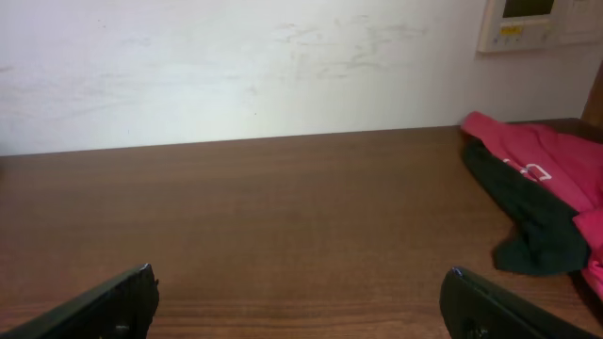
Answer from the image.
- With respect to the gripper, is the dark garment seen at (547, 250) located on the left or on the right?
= right
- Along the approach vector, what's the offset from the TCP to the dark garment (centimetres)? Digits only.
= 17.4
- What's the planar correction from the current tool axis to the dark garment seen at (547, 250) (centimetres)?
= 25.1 right and 13.2 down
